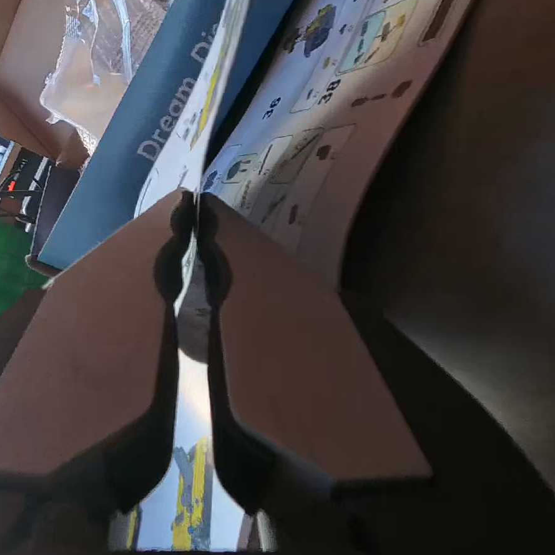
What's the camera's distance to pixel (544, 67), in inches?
around 5.5 inches
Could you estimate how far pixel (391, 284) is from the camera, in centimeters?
around 15.5 centimeters
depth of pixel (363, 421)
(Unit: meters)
around 0.076 meters
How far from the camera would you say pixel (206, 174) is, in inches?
around 10.3 inches
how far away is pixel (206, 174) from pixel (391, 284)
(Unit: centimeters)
around 14.0 centimeters
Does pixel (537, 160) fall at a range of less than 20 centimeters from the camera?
yes
